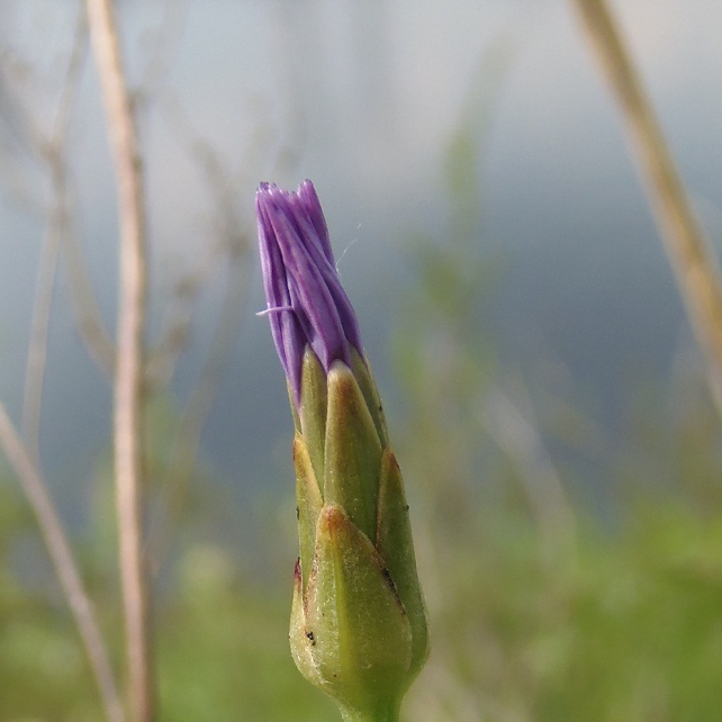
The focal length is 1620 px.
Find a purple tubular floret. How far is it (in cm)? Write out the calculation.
Position in the image: (303, 282)
Edge pixels: (276, 186), (323, 368)
Span in the image = √((323 − 276)² + (368 − 186)²) = 188 px
Physical span ≈ 1.1 cm
Distance from the camera = focal length × physical span / span in the image = 1620 × 1.1 / 188 = 9.5 cm
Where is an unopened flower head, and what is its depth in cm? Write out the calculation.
Position in the image: (336, 470)
Edge pixels: (296, 191), (372, 704)
Span in the image = √((372 − 296)² + (704 − 191)²) = 519 px
Physical span ≈ 3.0 cm
Distance from the camera = focal length × physical span / span in the image = 1620 × 3.0 / 519 = 9.4 cm
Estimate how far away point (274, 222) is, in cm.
9.4
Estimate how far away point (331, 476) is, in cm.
9.3
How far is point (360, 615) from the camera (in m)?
0.096
